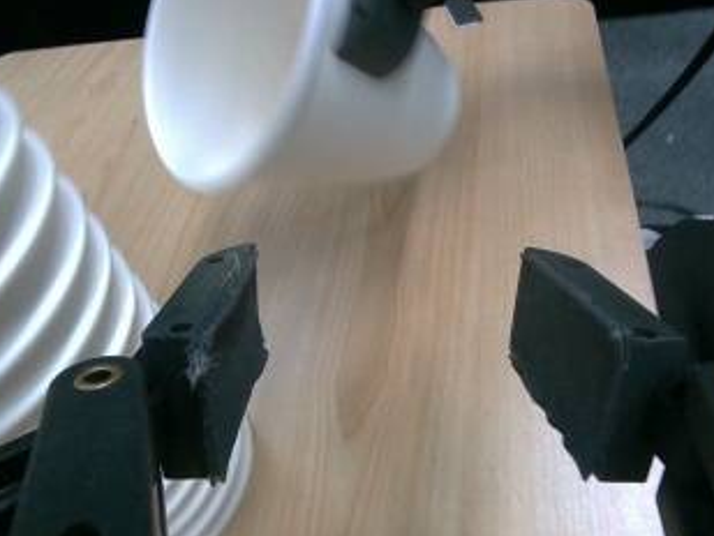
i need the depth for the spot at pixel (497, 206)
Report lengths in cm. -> Around 28.0 centimeters.
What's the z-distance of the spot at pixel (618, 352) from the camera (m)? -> Around 0.072 meters.
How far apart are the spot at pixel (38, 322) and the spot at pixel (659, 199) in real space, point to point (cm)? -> Around 118.2 centimeters.
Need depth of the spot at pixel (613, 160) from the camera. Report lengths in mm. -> Around 286 millimeters.
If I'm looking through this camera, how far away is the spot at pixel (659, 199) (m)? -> Around 1.051 meters.
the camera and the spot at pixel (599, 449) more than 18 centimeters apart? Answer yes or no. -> No.
